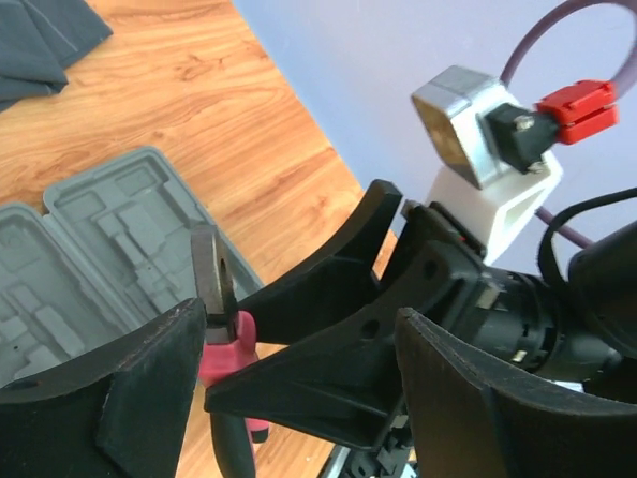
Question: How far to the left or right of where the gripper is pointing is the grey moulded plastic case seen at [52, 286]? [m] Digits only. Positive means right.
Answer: -0.189

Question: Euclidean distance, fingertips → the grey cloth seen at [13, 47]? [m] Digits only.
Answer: 0.350

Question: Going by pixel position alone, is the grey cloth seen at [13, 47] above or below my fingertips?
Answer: above

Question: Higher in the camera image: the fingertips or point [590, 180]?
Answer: point [590, 180]

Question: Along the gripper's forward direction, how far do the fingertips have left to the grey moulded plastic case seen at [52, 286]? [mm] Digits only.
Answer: 100

